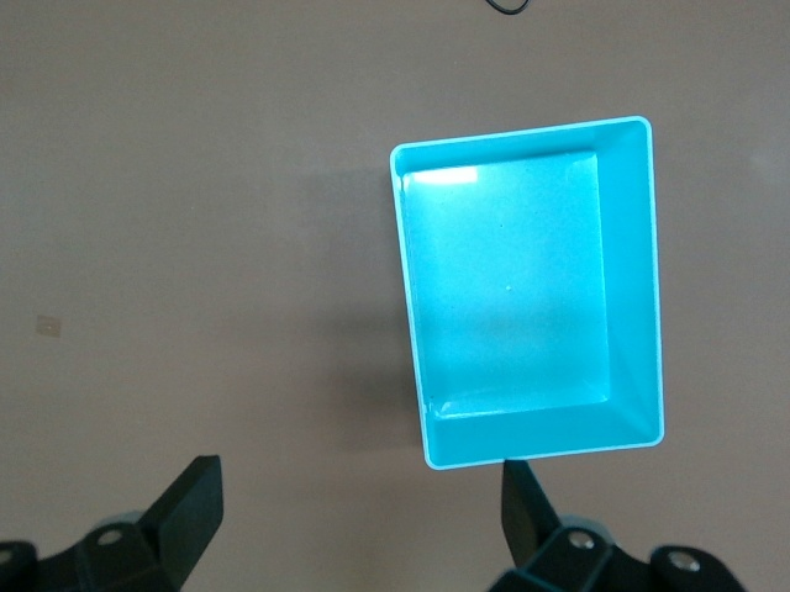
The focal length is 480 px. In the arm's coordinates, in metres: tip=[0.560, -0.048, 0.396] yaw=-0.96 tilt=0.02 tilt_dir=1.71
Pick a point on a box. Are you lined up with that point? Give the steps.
Box: pixel (648, 284)
Spot straight below the gripper: (391, 313)
Gap right in the picture ~ 0.252 m
Gap up in the picture ~ 0.038 m
Picture right, in the arm's axes = (cos(yaw), sin(yaw)) = (cos(-0.96), sin(-0.96)) = (0.574, -0.819)
Picture up, in the arm's axes = (-sin(yaw), cos(yaw)) = (0.819, 0.574)
Move = gap right * picture right + gap up * picture up = 0.252 * (0.574, -0.819) + 0.038 * (0.819, 0.574) = (0.176, -0.185) m
New position = tip + move = (0.560, -0.048) + (0.176, -0.185) = (0.736, -0.233) m
Distance to move = sqrt(0.176**2 + (-0.185)**2) = 0.255 m
Lined up (within 0.02 m)? 0.255 >= 0.02, so no
